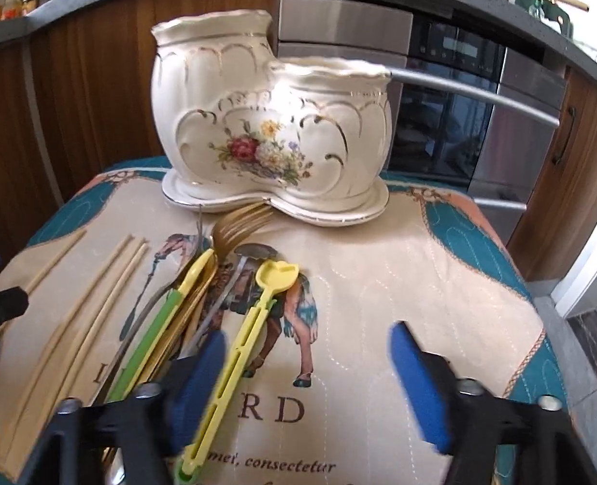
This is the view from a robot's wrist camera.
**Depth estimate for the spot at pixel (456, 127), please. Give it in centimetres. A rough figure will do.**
46 cm

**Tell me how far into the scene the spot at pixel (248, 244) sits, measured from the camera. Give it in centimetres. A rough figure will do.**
20 cm

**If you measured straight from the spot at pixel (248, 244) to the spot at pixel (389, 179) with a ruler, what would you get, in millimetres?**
170 mm

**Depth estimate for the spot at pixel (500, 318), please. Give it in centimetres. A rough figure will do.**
16 cm

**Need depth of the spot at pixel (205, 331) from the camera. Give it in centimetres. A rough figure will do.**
15 cm

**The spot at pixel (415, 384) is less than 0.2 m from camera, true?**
yes

